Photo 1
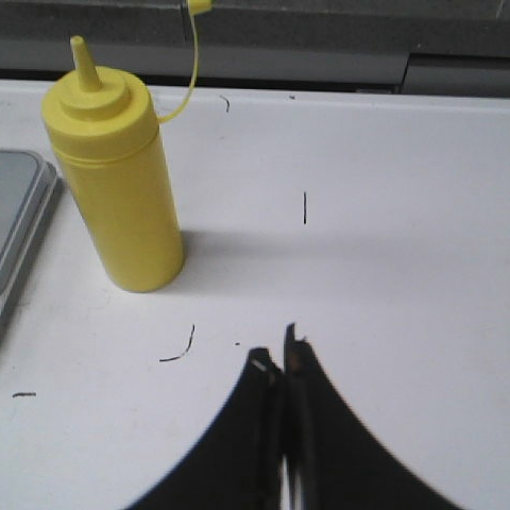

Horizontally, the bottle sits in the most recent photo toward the left.
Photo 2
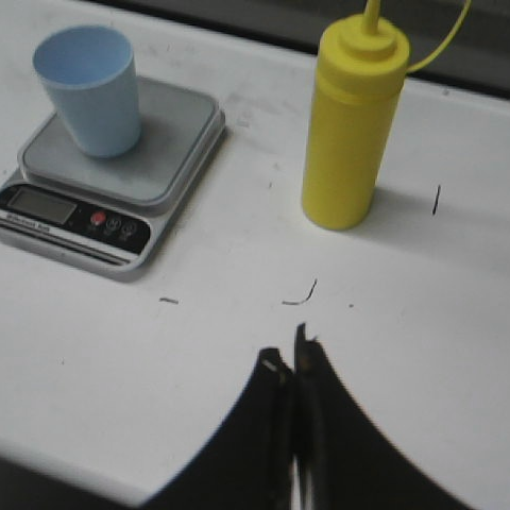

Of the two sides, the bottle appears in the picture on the right.
